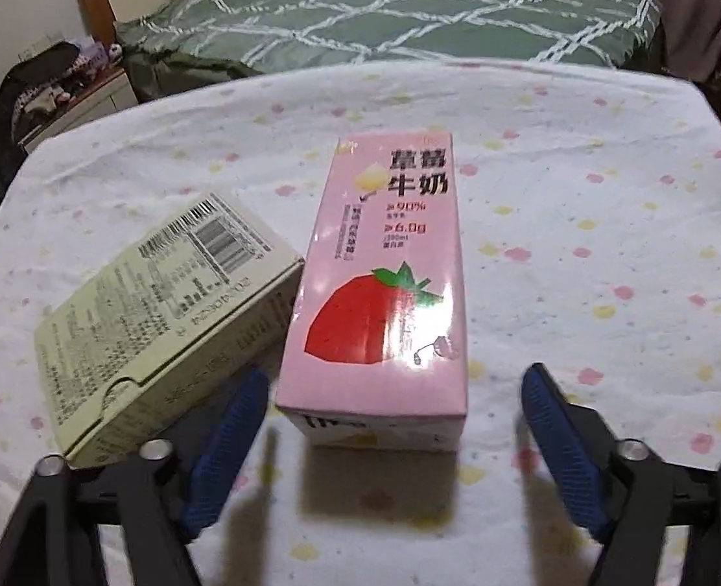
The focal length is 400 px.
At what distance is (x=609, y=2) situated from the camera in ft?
3.136

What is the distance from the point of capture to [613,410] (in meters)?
0.118

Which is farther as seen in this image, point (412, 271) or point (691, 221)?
point (691, 221)

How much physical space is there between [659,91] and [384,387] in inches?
11.22

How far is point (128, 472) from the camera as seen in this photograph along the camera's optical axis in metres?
0.067

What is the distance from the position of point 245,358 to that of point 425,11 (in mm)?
1160

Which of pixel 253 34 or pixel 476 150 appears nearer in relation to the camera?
pixel 476 150

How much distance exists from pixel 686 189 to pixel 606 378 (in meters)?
0.138

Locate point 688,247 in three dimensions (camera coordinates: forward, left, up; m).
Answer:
(0.148, -0.163, 0.020)

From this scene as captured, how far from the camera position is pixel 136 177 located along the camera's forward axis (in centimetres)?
24.4

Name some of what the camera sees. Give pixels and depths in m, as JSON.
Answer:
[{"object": "green-quilted bed", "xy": [397, 5], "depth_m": 1.012}, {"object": "pink strawberry milk carton", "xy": [391, 284], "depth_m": 0.116}, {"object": "table", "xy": [592, 245], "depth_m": 0.160}, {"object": "pale green cardboard box", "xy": [164, 323], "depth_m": 0.133}]

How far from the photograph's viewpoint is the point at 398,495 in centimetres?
11.7

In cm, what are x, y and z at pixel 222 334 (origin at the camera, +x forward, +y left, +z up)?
(13.1, 4.8, -1.5)

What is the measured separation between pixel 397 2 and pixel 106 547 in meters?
1.395

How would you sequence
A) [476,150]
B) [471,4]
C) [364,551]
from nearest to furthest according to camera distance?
[364,551] → [476,150] → [471,4]

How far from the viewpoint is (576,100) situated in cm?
20.9

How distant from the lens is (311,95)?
0.244 metres

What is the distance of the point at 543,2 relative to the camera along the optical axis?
3.076 ft
